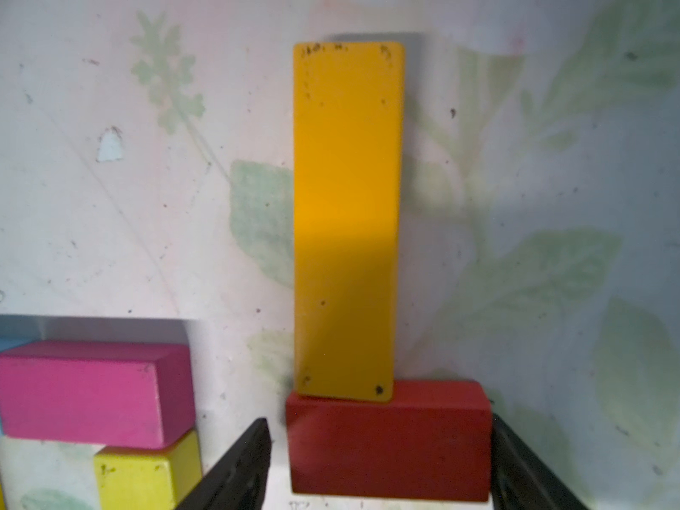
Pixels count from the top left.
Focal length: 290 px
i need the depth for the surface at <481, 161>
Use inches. 3.3 inches.
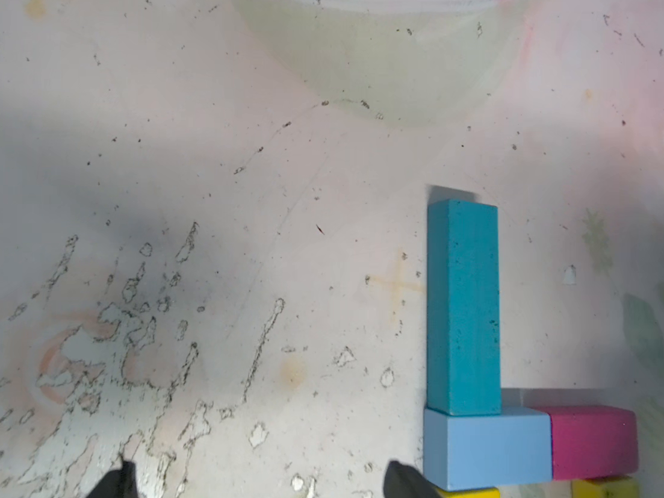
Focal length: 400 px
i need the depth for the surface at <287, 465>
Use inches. 6.5 inches.
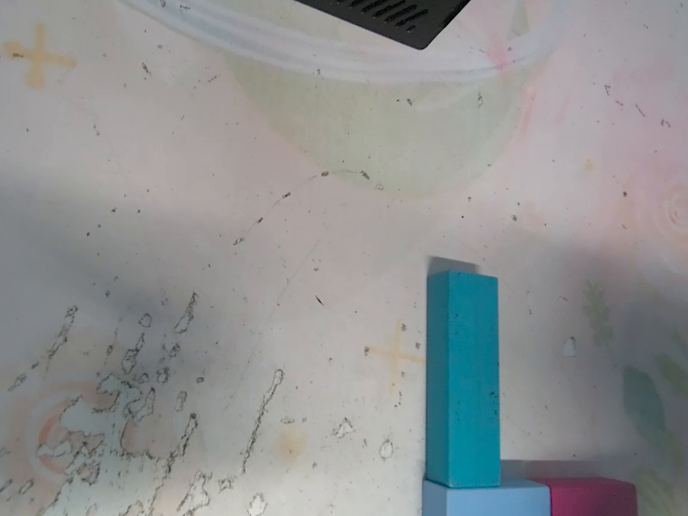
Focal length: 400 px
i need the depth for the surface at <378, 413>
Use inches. 7.0 inches.
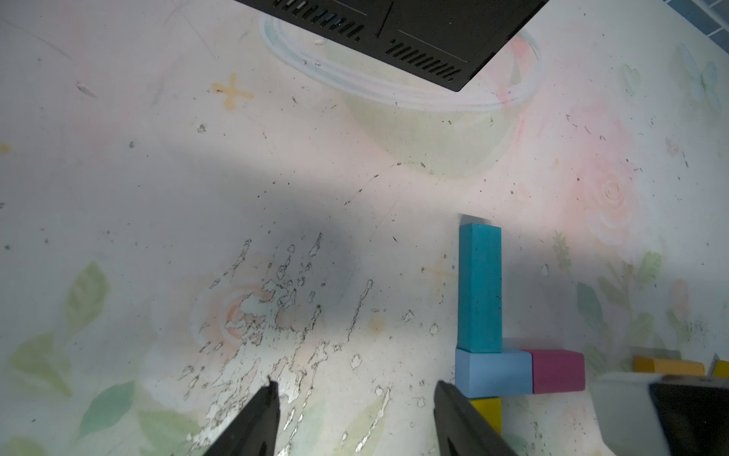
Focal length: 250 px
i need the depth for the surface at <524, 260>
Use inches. 8.8 inches.
